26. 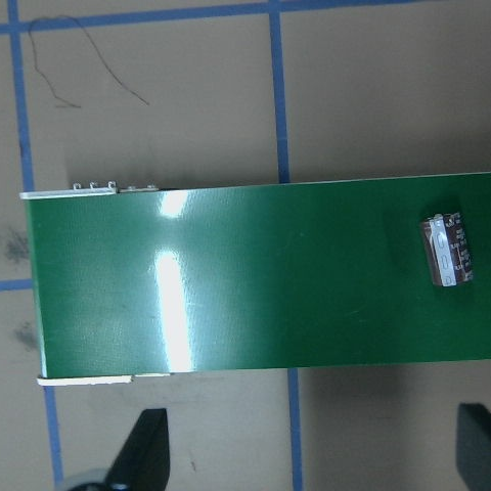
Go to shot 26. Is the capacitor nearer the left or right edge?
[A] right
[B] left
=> A
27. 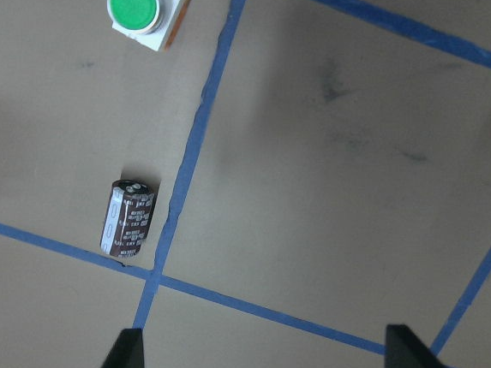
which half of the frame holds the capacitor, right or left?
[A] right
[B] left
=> B
